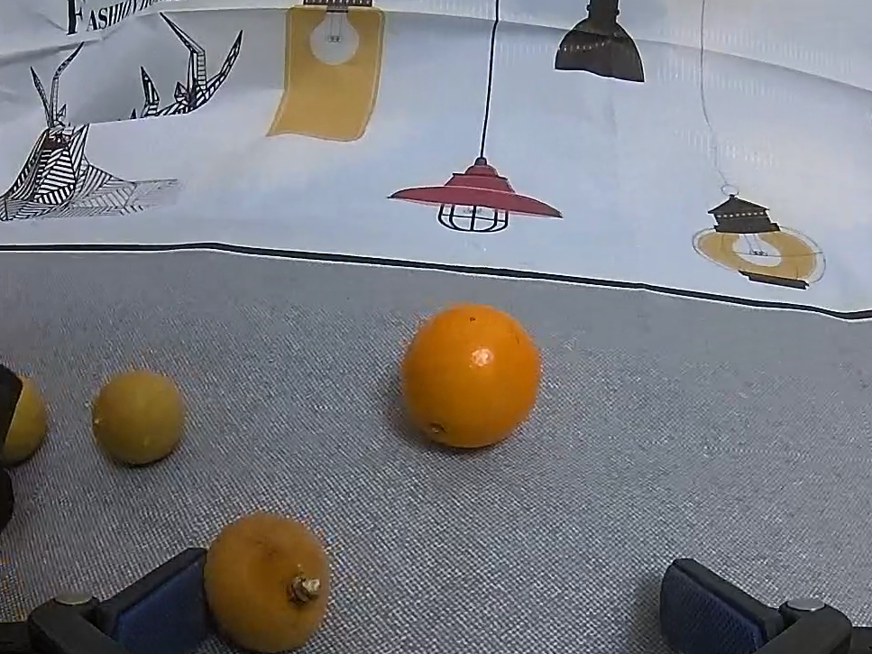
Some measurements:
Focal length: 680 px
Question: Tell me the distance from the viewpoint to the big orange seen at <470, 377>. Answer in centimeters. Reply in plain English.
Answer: Looking through the camera, the big orange seen at <470, 377> is about 17.3 cm away.

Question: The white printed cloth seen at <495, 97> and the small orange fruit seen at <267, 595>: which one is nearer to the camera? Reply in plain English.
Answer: In the comparison between the white printed cloth seen at <495, 97> and the small orange fruit seen at <267, 595>, the closer to the camera is the small orange fruit.

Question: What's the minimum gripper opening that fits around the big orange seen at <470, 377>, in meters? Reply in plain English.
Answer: Side to side, the width of the big orange seen at <470, 377> is about 0.038 m.

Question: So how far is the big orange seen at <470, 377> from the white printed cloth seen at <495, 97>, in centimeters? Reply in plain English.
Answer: Taking depth into account, the big orange seen at <470, 377> and the white printed cloth seen at <495, 97> are 26.6 cm apart.

